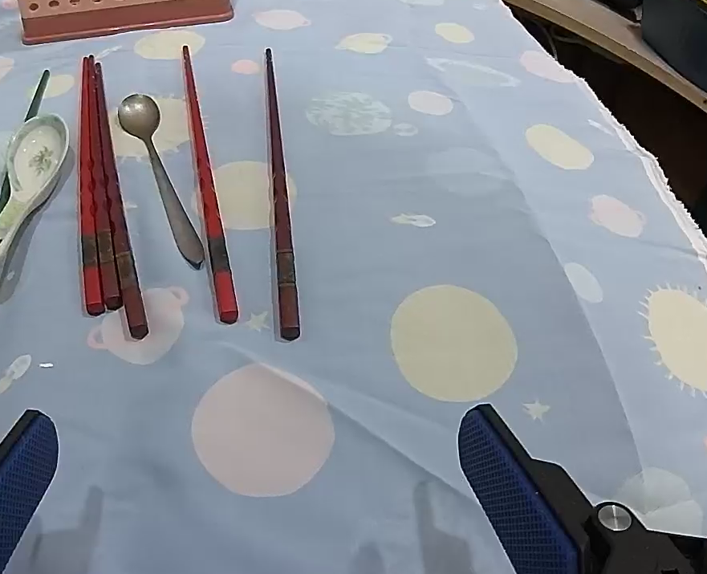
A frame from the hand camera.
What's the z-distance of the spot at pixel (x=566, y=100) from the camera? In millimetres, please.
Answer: Maybe 338 millimetres.
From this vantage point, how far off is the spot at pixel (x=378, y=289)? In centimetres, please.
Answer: Approximately 20.7 centimetres.
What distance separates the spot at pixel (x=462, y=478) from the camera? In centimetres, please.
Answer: I'd say 15.8 centimetres.
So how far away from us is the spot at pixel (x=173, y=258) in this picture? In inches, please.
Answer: I'd estimate 8.0 inches.
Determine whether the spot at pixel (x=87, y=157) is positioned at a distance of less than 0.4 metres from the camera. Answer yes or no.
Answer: yes
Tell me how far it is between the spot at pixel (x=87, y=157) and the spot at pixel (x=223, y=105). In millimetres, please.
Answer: Around 90 millimetres.
